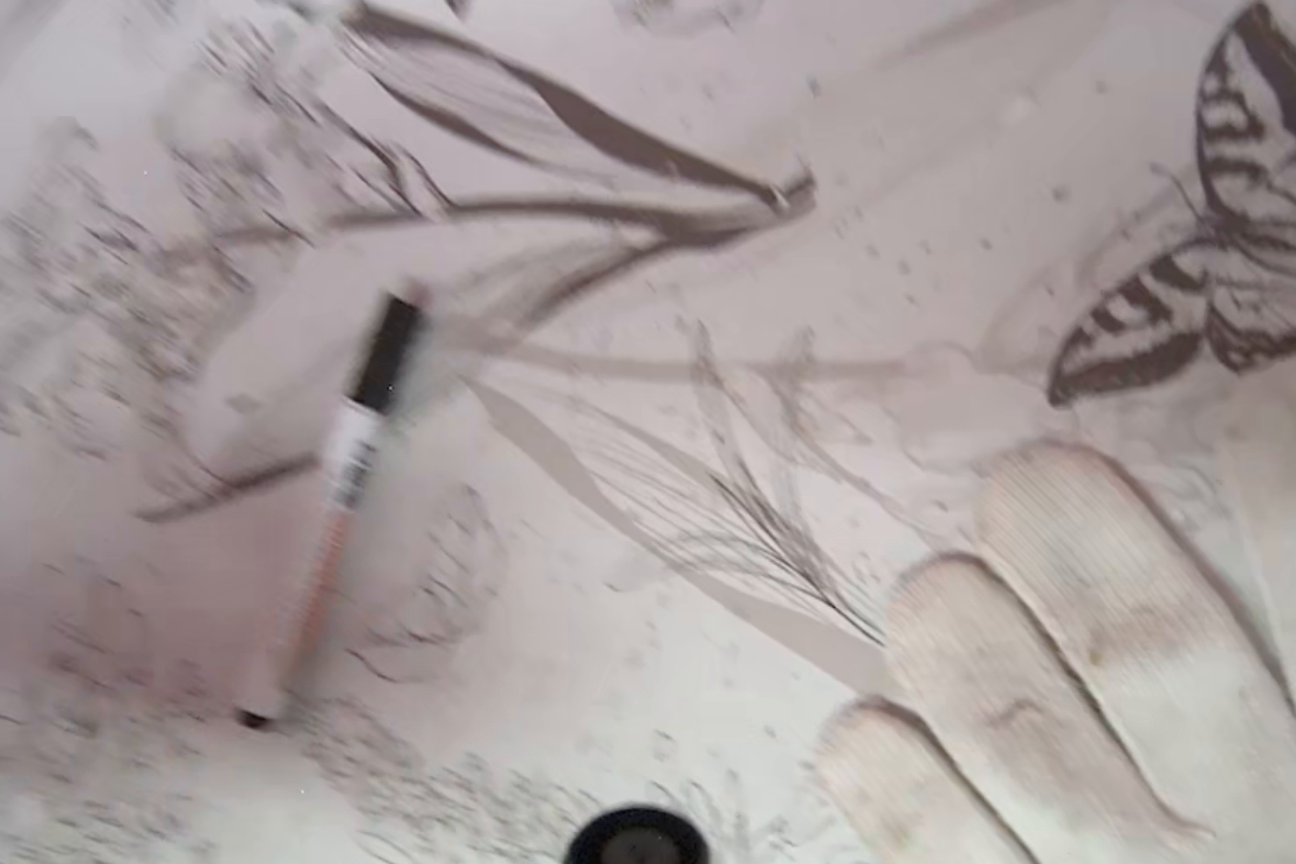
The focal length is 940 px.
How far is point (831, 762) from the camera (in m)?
0.23
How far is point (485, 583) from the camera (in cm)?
28.1
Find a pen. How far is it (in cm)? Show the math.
Location: (372, 396)
Edges: (260, 727), (401, 296)
Apparent size = √((401 - 260)² + (727 - 296)²) = 453 px
Actual size ≈ 13.5 cm
Depth = focal length × actual size / apparent size = 940 × 13.5 / 453 = 28.0 cm
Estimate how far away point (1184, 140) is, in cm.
21.1
